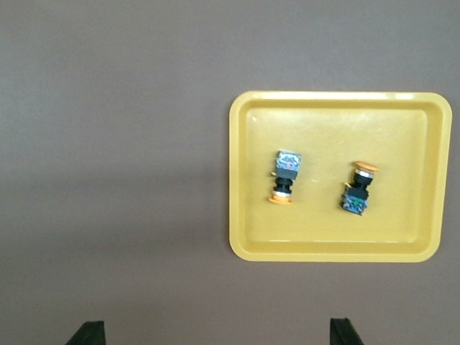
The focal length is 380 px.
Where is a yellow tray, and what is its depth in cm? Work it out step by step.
Pixel: (397, 131)
Endpoints: (230, 175), (445, 178)
Span in the image = √((445 − 230)² + (178 − 175)²) = 215 px
Physical span ≈ 33.0 cm
Depth = focal length × physical span / span in the image = 380 × 33.0 / 215 = 58.3 cm
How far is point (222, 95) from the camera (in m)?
0.594
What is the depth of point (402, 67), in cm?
58.1
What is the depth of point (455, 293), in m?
0.641
